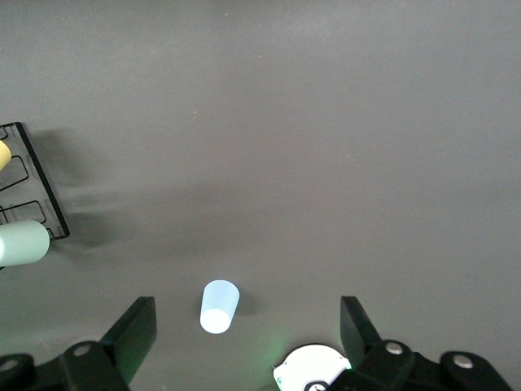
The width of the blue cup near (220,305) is 0.068 m.
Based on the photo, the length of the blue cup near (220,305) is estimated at 0.106 m.
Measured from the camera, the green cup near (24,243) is 0.500 m away.
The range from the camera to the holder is 0.593 m.
